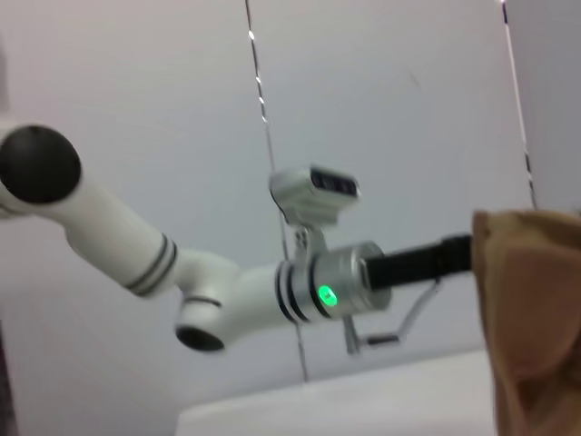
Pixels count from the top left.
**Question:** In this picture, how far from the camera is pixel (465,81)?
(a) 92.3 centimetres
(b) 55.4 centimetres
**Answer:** (a)

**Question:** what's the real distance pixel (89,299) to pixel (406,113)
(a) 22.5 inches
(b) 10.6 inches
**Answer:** (a)

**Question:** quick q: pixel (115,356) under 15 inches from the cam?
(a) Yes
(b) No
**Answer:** (b)

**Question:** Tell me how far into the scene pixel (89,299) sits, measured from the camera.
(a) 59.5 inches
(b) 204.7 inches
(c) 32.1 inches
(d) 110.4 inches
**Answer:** (c)

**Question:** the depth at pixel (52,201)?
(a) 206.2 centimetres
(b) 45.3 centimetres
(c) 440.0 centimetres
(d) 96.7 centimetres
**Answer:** (b)

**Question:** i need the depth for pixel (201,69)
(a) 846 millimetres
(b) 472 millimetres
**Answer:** (a)

